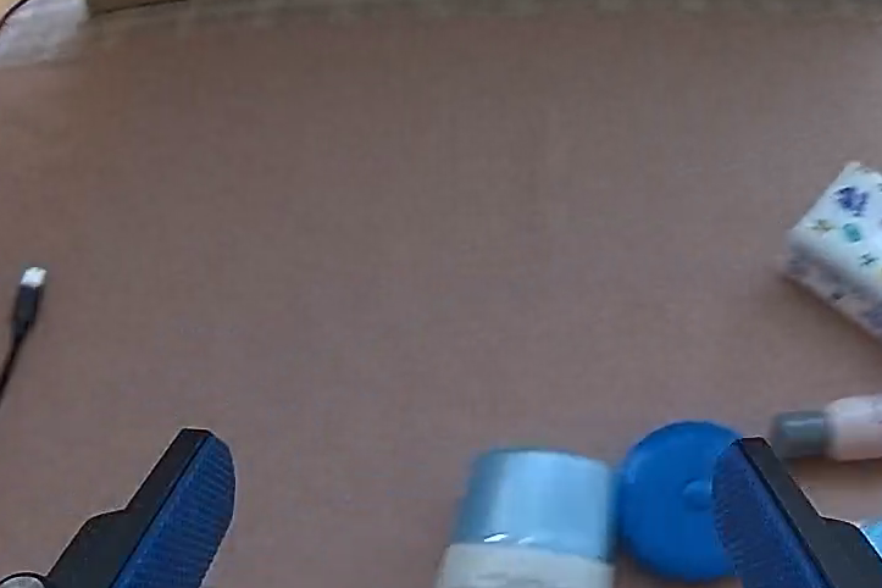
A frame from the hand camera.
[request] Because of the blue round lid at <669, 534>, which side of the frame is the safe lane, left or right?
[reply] left
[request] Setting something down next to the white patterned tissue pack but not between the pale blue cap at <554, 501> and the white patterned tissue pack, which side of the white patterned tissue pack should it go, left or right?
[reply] right
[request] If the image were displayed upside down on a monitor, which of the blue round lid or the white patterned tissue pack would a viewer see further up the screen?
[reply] the blue round lid
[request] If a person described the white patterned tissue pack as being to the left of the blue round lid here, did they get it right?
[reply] no
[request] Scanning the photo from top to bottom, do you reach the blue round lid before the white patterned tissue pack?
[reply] no
